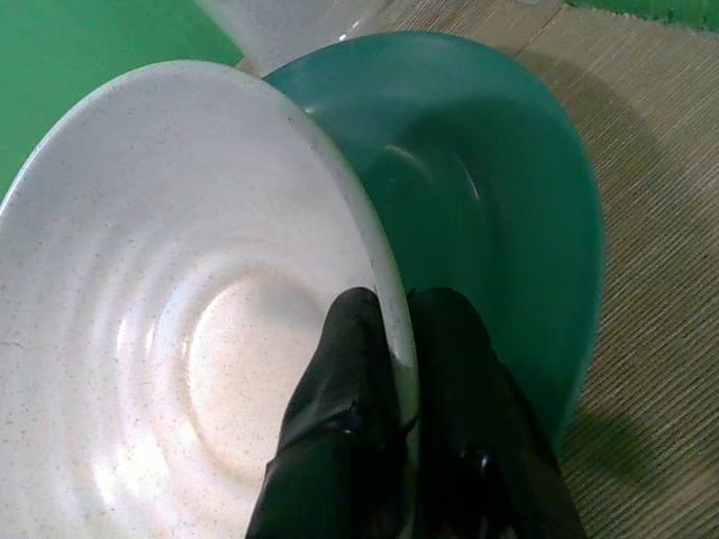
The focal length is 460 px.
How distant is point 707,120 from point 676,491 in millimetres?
95

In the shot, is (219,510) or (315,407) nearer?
(315,407)

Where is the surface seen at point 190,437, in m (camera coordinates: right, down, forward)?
(-0.055, 0.056, 0.148)

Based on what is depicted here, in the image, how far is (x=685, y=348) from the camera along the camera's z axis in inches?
3.86

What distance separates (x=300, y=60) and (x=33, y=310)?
0.155 metres

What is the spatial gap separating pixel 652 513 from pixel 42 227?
181mm

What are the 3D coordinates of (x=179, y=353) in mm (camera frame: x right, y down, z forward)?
(-62, 30, 156)

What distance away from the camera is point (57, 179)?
0.455 ft

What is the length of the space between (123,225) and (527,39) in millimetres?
162

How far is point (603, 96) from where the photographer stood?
0.142 meters

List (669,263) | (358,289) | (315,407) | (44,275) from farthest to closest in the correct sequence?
(44,275), (669,263), (358,289), (315,407)

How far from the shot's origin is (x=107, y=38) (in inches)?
12.76

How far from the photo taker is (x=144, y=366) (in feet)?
0.523

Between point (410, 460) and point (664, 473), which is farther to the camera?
point (664, 473)

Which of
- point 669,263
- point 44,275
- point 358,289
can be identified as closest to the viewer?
point 358,289

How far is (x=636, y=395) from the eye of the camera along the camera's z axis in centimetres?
9.9

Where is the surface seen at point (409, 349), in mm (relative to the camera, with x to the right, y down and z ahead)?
(7, 13, 67)

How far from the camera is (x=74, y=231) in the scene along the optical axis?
0.491ft

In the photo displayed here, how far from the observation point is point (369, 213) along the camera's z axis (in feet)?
0.237

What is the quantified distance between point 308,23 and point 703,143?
0.639 ft

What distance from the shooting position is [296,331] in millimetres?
132

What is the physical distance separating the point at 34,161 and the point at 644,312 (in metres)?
0.171

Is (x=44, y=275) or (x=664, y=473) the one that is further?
(x=44, y=275)
